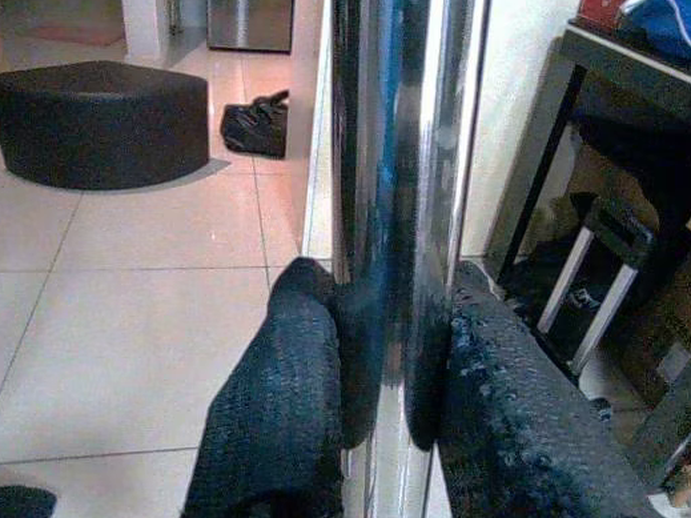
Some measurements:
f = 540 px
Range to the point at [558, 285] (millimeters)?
About 1058 millimeters
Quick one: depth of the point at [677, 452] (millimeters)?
About 893 millimeters
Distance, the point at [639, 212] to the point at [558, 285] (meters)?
About 0.213 meters
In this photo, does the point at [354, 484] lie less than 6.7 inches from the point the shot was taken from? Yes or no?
Yes
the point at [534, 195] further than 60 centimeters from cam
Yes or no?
Yes
